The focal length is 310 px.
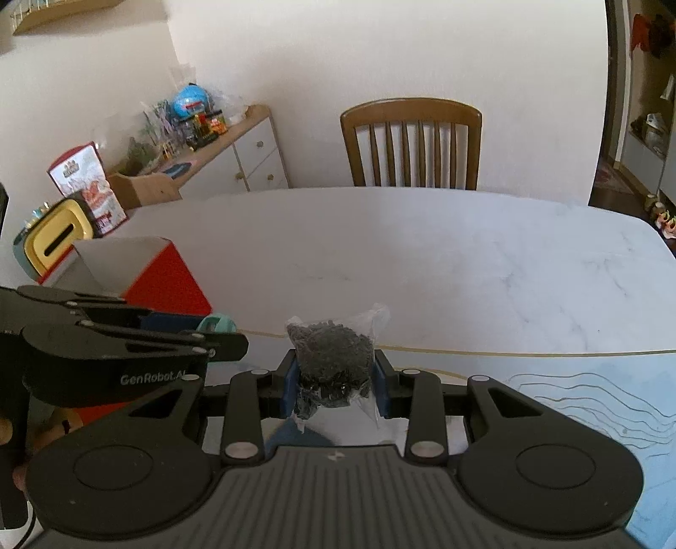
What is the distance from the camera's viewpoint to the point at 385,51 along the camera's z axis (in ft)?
2.687

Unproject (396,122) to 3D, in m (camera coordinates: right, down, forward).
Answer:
(0.199, -0.521, 0.924)

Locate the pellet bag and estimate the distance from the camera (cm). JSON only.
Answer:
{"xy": [334, 363], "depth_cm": 12.6}

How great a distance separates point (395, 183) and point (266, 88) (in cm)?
59.6

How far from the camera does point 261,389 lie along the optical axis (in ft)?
0.308

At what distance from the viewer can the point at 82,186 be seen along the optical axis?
0.532 meters

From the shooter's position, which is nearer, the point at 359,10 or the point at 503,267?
the point at 503,267

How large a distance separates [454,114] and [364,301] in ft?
2.518

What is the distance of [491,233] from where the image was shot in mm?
374

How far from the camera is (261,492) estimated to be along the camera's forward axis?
0.146 feet

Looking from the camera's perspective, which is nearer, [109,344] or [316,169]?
[109,344]

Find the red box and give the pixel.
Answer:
(140, 270)

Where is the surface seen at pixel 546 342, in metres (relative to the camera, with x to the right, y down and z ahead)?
(0.204, 0.057, 0.252)

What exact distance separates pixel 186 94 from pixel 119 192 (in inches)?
20.63

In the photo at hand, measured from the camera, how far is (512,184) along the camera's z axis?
3.381 ft

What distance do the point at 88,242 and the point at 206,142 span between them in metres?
0.623

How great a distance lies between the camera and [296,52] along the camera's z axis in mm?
876

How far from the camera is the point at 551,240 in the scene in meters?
0.345

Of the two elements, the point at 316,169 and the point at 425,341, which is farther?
the point at 316,169
